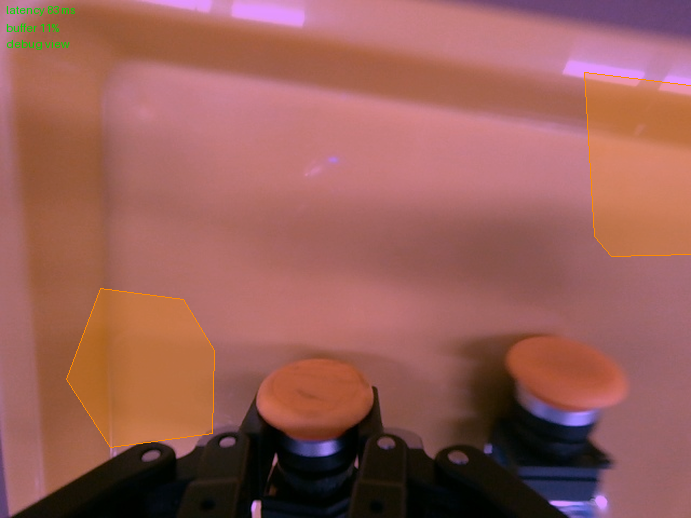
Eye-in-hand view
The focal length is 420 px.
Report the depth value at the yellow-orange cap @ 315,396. about 14 cm
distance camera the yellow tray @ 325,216 about 15 cm
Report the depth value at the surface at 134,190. about 15 cm
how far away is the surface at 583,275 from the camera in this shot about 16 cm
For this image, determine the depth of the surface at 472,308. about 16 cm
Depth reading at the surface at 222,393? about 18 cm
